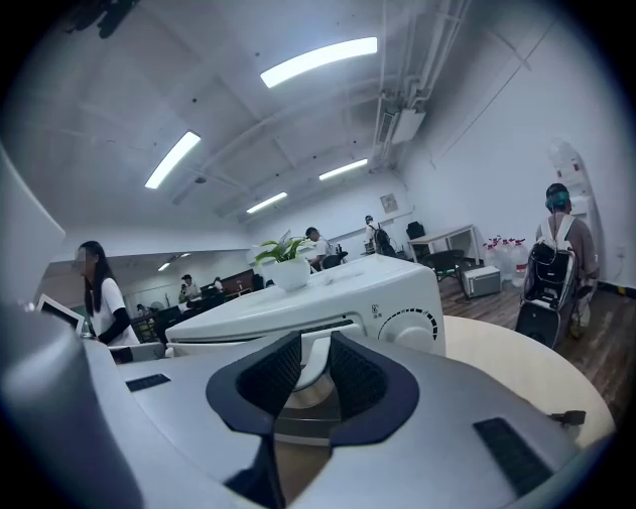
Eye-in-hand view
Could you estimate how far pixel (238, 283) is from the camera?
506.6 cm, roughly.
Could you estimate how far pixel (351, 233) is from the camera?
451.4 cm, roughly.
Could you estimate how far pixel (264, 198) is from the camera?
416.8 cm, roughly.
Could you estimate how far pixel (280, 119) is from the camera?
204.2 cm, roughly.
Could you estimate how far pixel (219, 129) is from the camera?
183.1 cm, roughly.
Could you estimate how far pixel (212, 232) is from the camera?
369.4 cm, roughly.
